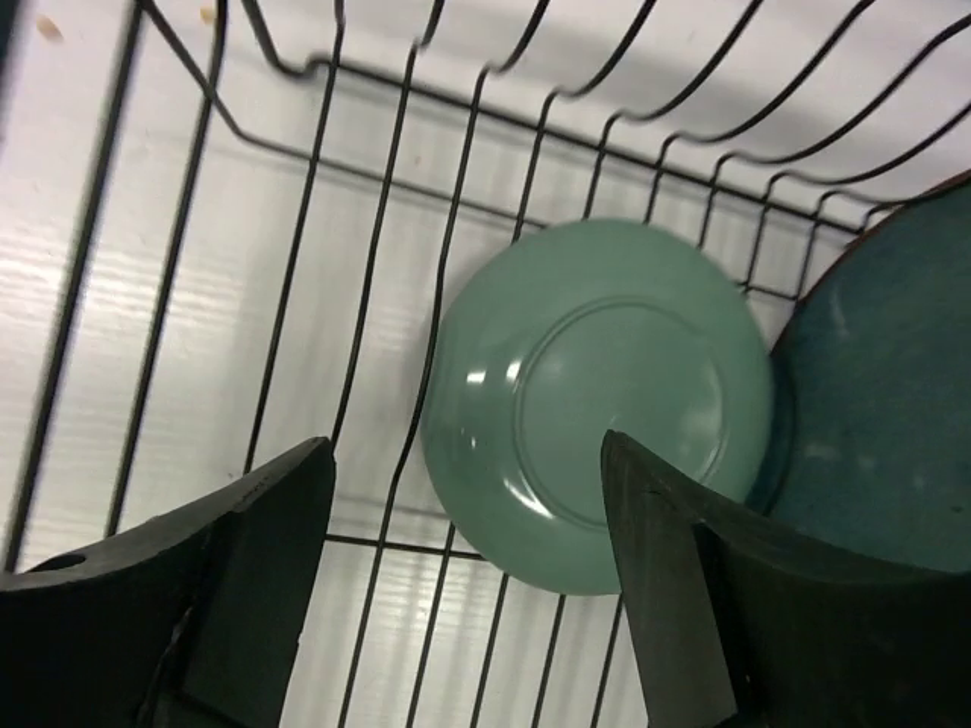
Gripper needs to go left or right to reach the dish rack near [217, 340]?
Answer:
left
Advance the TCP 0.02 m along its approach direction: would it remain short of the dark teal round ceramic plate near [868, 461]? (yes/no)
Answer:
yes
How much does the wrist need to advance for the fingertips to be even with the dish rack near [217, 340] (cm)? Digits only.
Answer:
7.6
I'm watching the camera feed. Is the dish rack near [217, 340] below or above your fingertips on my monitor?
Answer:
above
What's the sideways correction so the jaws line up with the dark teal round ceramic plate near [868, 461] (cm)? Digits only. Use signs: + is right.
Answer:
14.3
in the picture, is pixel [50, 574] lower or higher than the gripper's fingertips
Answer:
lower
